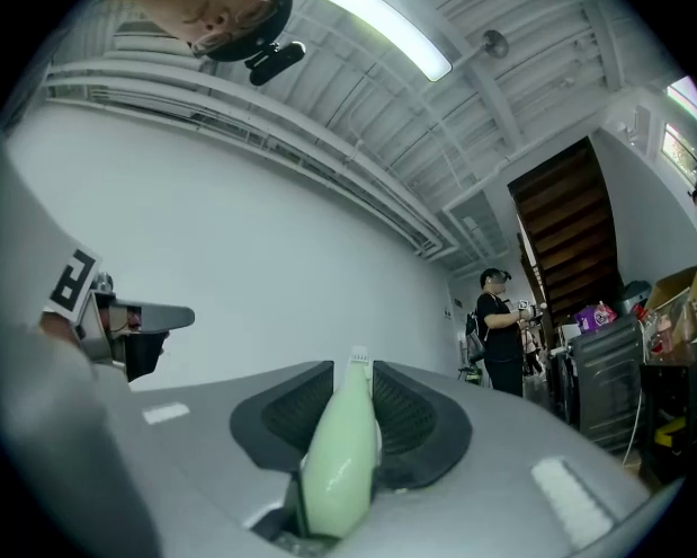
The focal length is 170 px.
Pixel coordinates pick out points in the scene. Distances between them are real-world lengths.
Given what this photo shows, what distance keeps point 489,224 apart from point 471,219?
642mm

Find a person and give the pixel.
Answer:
(500, 331)

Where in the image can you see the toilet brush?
(342,449)

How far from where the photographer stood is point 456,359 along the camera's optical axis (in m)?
1.91

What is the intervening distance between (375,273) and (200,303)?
51.01 inches

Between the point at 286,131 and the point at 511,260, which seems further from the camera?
the point at 511,260

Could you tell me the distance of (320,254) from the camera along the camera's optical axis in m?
1.23

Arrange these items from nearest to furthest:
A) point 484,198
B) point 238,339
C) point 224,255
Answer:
1. point 238,339
2. point 224,255
3. point 484,198

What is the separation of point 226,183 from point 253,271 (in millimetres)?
703

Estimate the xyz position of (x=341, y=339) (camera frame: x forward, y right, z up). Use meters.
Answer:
(1.062, -0.045, -0.394)

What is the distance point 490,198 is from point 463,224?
17.36 inches

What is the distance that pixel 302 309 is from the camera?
987mm

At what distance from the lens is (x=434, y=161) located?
1.37m

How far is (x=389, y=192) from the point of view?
58.12 inches

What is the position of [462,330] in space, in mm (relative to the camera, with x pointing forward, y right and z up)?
(2292, 1780, -822)

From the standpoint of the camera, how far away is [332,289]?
3.867ft

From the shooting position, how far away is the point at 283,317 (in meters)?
0.90

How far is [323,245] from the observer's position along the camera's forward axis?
1282mm

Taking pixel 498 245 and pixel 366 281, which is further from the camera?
pixel 498 245
